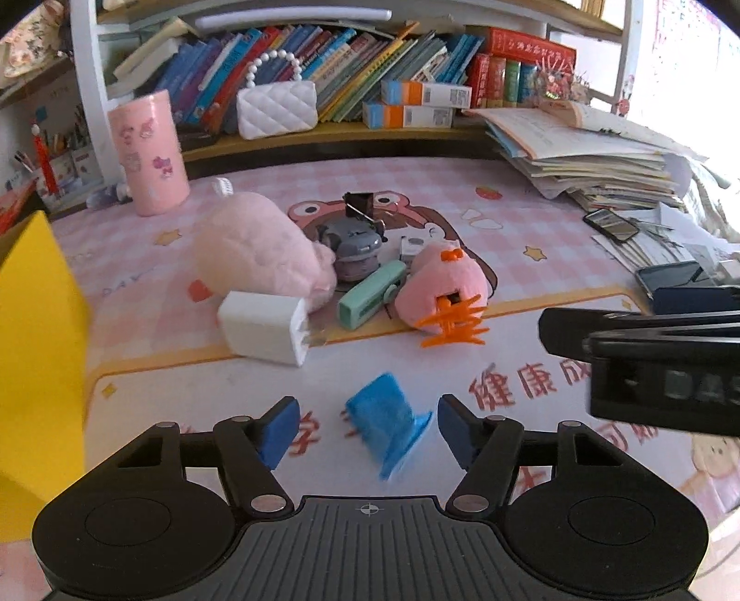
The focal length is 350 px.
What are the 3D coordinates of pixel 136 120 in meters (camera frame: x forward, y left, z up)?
(0.298, 0.290, 0.245)

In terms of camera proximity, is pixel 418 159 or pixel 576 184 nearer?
pixel 576 184

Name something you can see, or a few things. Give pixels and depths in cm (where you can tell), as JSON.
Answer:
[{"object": "grey toy", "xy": [354, 250], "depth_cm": 25.3}, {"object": "blue clip", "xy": [386, 421], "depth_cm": 18.0}, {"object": "pink plush", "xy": [259, 250], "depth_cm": 21.3}, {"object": "green stapler", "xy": [373, 301], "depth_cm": 24.9}, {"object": "yellow box", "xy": [37, 333]}, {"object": "black binder clip", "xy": [360, 204], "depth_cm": 32.1}]

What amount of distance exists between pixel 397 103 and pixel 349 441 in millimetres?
517

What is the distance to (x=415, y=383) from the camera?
0.727ft

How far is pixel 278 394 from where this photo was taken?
21.3cm

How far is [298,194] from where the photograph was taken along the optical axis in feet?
1.356

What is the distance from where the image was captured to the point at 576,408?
204 mm

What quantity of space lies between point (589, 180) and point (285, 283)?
44.1cm

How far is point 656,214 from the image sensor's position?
15.27 inches

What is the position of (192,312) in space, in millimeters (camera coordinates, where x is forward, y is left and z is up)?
(263, 151, 5)

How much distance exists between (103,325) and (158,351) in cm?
8.6

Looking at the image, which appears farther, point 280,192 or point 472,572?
point 280,192

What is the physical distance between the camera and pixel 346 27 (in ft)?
1.366

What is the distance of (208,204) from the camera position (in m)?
0.403

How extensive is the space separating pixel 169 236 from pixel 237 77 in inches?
12.26

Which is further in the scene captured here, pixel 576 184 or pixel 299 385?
pixel 576 184

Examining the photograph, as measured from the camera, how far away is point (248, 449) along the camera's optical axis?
0.079 meters
